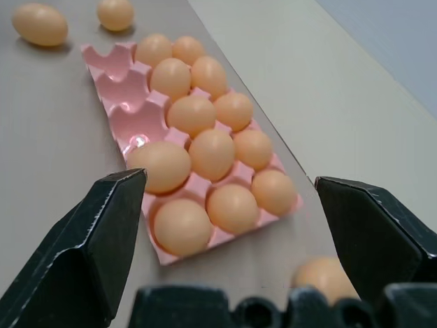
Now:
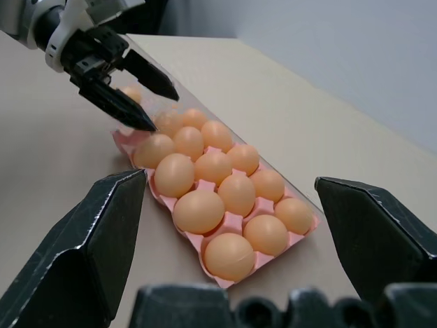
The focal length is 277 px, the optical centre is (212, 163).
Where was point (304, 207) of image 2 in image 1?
[288, 184]
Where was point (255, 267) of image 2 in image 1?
[209, 244]
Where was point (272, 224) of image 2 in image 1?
[242, 200]
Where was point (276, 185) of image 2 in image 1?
[262, 151]
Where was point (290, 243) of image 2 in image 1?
[259, 223]
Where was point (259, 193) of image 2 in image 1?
[239, 157]
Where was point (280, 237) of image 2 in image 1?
[247, 215]
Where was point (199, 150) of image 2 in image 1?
[183, 89]
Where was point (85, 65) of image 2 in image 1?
out of view
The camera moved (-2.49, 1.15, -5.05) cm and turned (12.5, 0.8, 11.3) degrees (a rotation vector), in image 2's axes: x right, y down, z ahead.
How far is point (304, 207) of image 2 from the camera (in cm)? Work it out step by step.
In image 1: (288, 184)
Lens distortion: small
Corrected for the turn = (288, 184) rotated by (-12.5, -0.8, -11.3) degrees = (295, 230)
Shift in y = 230 - 207 = 23 px
Pixels from centre = 230 - 163 = 67 px
Depth = (focal length * move down - pixels from centre * move ahead) / shift = (277 * 1.15 - 67 * (-5.05)) / 23 = (318.55 - (-338.35)) / 23 = 656.9 / 23 = 28.6 cm
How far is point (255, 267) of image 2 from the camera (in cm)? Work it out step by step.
In image 1: (209, 244)
Lens distortion: small
Corrected for the turn = (209, 244) rotated by (-12.5, -0.8, -11.3) degrees = (228, 314)
Shift in y = 314 - 267 = 47 px
Pixels from centre = 314 - 163 = 151 px
Depth = (focal length * move down - pixels from centre * move ahead) / shift = (277 * 1.15 - 151 * (-5.05)) / 47 = (318.55 - (-762.55)) / 47 = 1081.1 / 47 = 23.0 cm
